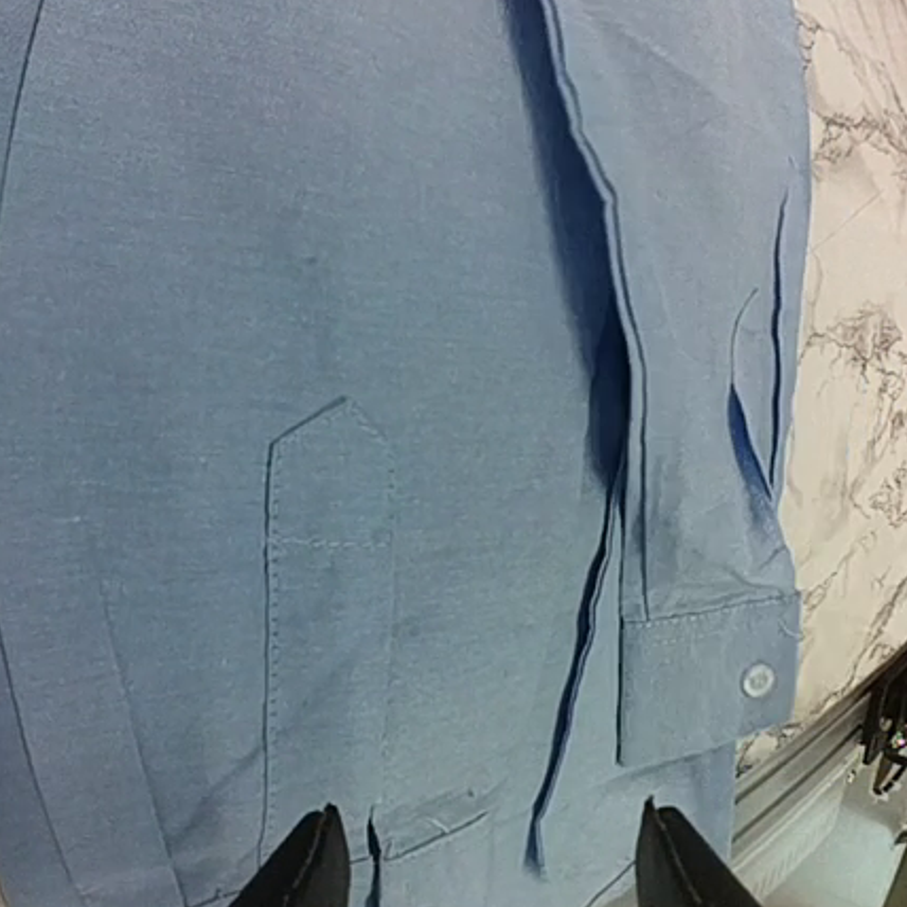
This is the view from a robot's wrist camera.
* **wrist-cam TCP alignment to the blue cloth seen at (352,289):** 2.8 cm left, 6.3 cm up
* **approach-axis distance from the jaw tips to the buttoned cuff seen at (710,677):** 12.2 cm
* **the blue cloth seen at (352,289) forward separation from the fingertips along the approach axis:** 8.0 cm
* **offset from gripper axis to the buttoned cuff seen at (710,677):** 7.7 cm right, 7.5 cm down
